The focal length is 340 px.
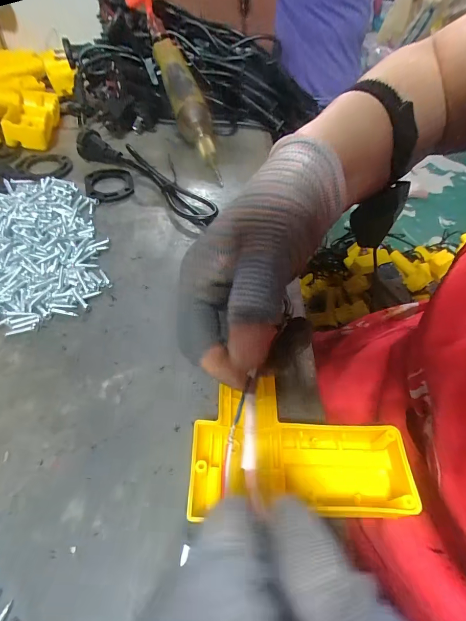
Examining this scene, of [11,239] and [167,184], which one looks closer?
[11,239]

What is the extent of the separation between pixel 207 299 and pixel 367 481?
5.49 inches

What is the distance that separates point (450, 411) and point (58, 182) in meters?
0.397

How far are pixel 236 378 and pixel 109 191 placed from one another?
0.276 m

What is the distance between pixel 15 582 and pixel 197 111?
0.427 metres

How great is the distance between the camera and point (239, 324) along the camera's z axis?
0.153 m

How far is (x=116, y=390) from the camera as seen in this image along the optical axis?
0.741 ft

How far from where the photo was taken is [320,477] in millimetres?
194

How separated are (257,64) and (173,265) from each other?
368 mm

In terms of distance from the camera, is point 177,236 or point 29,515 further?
point 177,236

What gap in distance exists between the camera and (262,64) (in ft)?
1.545

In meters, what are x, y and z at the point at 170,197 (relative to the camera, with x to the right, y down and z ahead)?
(-0.064, -0.117, 0.345)

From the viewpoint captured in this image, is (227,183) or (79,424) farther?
(227,183)

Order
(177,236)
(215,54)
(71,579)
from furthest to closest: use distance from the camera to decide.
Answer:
(215,54), (177,236), (71,579)

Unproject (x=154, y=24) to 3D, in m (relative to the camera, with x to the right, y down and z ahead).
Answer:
(-0.100, -0.364, 0.424)

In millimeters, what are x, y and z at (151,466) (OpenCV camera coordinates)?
(-48, 92, 199)

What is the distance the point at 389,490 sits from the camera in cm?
19.3

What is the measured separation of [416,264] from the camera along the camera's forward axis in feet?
3.444

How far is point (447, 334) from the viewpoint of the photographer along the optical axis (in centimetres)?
19.8

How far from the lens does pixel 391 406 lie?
0.870 feet

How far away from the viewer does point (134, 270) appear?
291mm

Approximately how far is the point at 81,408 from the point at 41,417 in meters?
0.023

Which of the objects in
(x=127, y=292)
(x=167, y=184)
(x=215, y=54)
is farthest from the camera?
(x=215, y=54)
